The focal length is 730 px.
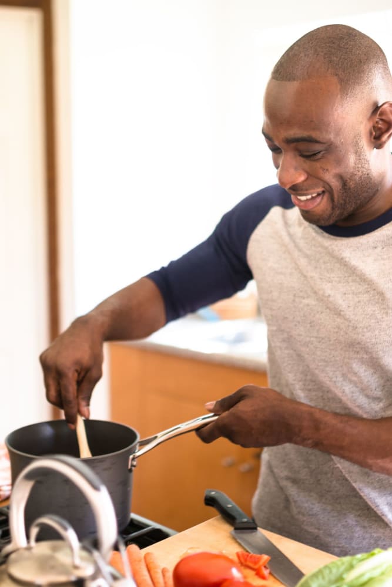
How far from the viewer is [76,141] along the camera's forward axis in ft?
8.64

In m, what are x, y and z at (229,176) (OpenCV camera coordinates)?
(0.14, -0.48, 3.01)

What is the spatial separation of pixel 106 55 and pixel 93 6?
17 cm

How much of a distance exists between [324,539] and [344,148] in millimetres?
639

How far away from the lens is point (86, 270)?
8.96ft

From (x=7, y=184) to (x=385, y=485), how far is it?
2010 mm

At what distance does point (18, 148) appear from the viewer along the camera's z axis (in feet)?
8.97

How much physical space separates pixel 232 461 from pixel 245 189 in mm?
1219

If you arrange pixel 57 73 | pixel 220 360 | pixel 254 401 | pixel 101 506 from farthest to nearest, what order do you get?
pixel 57 73 → pixel 220 360 → pixel 254 401 → pixel 101 506

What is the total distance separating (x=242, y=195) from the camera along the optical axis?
2.98 m

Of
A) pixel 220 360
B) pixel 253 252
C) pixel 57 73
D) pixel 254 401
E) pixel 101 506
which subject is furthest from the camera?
pixel 57 73

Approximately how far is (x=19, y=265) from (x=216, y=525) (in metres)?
1.93

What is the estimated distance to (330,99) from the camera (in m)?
1.04

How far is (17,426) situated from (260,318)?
1052mm

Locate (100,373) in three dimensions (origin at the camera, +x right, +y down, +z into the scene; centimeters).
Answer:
(-16, 13, 120)

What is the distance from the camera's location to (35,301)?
2.82m

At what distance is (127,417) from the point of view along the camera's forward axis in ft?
8.44

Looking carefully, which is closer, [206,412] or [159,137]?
[206,412]

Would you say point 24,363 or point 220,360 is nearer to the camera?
point 220,360

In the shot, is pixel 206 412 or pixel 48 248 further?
pixel 48 248

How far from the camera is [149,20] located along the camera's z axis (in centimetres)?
269

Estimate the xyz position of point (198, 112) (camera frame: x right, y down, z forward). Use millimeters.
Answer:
(12, -725, 2912)

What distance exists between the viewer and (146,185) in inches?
110
